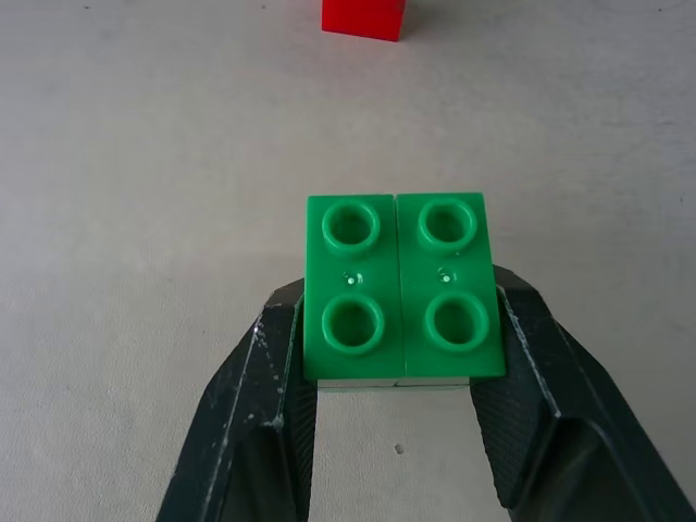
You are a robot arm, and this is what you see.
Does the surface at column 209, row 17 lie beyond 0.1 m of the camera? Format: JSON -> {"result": true}
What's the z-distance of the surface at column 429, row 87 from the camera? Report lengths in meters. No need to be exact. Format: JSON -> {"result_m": 0.15}
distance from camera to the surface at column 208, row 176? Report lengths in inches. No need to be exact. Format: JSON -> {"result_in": 5}
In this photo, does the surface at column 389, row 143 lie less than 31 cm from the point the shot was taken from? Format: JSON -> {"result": true}
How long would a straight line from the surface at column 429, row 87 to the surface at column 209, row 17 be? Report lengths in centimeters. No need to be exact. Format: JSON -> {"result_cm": 9}
